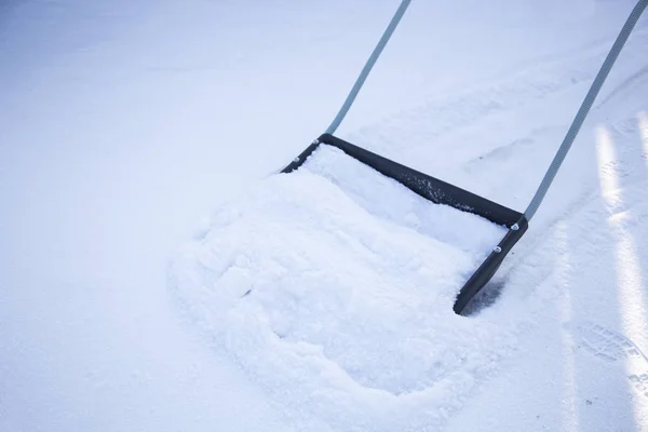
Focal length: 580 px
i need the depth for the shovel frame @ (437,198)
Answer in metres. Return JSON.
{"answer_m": 1.79}
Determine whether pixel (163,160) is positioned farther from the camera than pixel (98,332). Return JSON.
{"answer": true}
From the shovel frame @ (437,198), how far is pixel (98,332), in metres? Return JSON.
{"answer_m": 1.05}
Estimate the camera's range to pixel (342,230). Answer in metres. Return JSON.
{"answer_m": 1.67}
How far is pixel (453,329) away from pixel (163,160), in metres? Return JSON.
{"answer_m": 1.27}
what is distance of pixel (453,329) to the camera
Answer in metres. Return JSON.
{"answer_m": 1.47}
